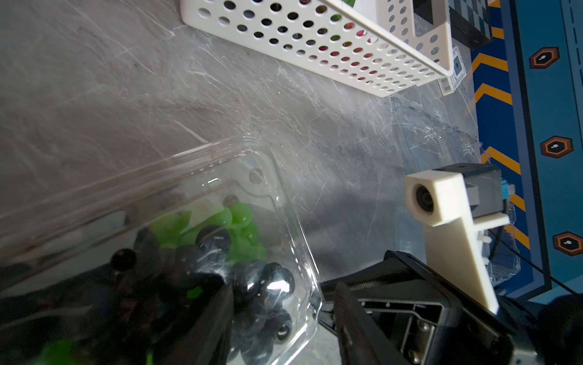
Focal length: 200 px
Query: Estimate the distance from the fingertips to the white basket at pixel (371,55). [centimetres] Answer in a sentence.
Result: Measured from the fingertips, the white basket is 21.4 cm away.
Query: how much distance between gripper fingers and the container at pixel (152,209)
[centimetres] Reply in plain English.
Result: Distance from the fingertips to the container at pixel (152,209): 11.1 cm.
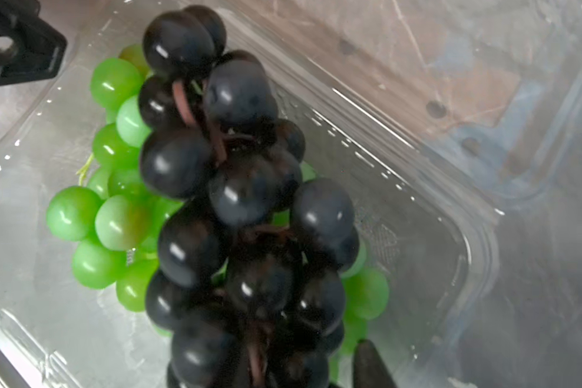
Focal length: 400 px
Query: Estimate the distance from the fingertips to the container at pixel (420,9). [centimetres] Tell me briefly.
Result: Measured from the fingertips, the container is 16.2 cm away.
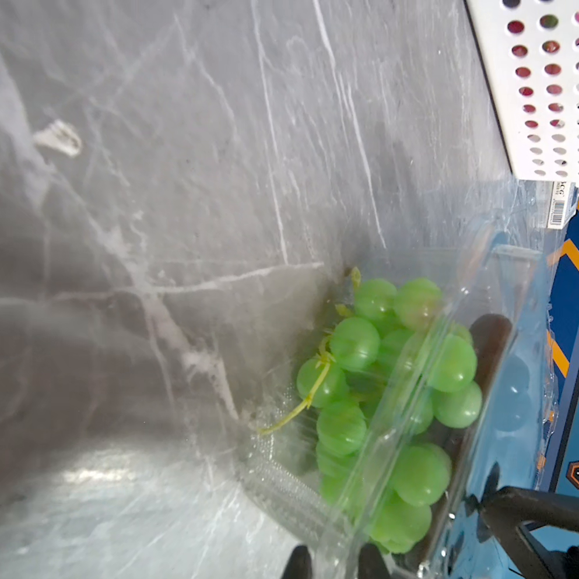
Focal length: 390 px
Query: Estimate the distance from the fingertips to the white perforated basket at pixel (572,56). [centimetres] Answer in a sentence.
Result: Measured from the fingertips, the white perforated basket is 25.2 cm away.
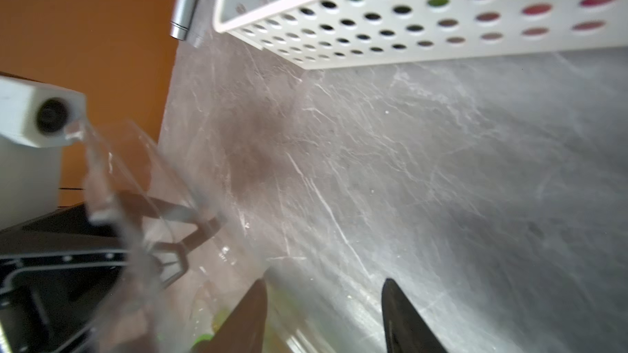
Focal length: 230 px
Query: Estimate the distance from the fingertips to the white perforated basket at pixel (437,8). [centimetres] Answer in a sentence.
Result: Measured from the fingertips, the white perforated basket is 12.1 cm away.
